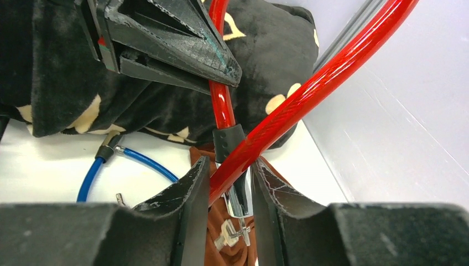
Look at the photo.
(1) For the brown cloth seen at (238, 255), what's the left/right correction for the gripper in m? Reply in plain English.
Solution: Looks like 0.010 m right.
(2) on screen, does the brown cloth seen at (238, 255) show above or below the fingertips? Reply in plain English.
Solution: The brown cloth seen at (238, 255) appears below the fingertips in the photo.
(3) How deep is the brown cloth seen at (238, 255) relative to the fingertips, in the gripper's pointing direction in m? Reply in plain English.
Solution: Around 0.007 m forward.
